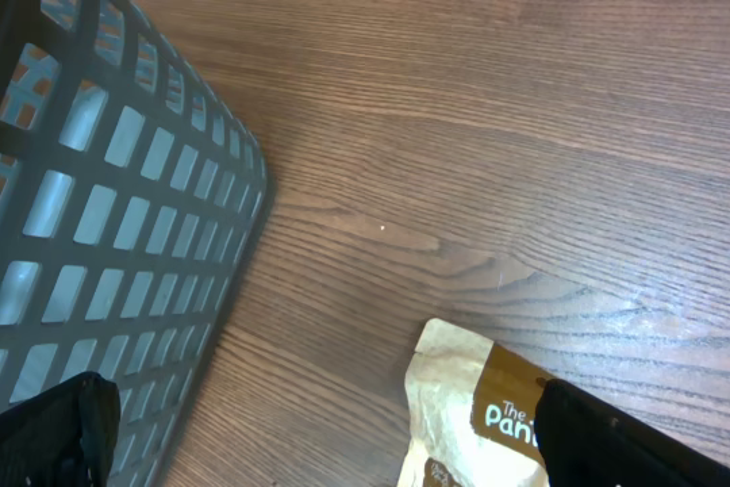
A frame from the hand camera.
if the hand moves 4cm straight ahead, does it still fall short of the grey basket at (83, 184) yes
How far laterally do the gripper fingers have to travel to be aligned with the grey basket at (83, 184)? left 9.6cm
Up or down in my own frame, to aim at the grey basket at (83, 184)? up
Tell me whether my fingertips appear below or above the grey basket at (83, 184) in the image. below
